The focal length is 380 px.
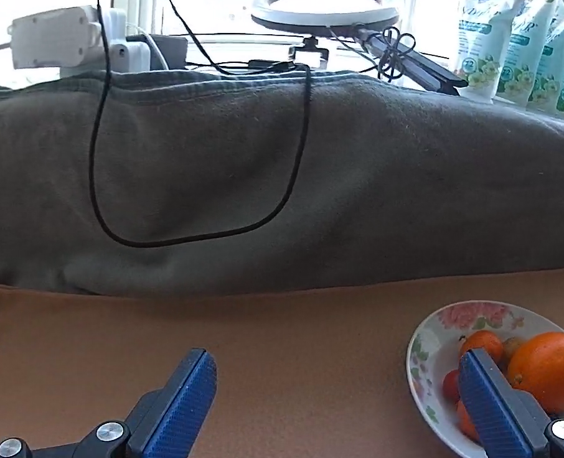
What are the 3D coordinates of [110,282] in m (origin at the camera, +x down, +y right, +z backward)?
(0.046, -0.156, -0.318)

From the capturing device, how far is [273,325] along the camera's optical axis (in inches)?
12.52

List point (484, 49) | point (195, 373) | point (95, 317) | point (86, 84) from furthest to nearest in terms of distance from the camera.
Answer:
point (484, 49) → point (95, 317) → point (86, 84) → point (195, 373)

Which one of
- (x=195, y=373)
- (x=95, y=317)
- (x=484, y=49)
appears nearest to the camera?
(x=195, y=373)

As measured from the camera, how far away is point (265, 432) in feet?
0.76

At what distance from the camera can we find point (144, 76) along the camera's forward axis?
0.24 metres

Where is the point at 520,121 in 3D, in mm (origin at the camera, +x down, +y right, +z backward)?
(-102, 213, -290)

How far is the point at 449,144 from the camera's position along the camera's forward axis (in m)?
0.28

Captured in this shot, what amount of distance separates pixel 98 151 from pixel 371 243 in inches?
9.06

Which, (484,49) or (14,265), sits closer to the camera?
(14,265)

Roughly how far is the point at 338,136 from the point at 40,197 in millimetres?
258

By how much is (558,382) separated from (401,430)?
119 mm

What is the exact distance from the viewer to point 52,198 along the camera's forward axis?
28.7 cm

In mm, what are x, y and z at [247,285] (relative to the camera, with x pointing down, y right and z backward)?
(47, -30, -323)

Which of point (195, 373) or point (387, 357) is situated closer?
point (195, 373)

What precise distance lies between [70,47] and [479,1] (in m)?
0.50

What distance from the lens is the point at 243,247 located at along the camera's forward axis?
0.30 meters

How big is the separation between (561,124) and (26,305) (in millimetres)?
557

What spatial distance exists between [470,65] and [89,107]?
0.46 meters

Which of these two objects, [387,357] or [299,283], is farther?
[299,283]

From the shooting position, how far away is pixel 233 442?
224 mm

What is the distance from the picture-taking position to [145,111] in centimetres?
24.5

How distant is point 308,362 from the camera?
0.29 metres
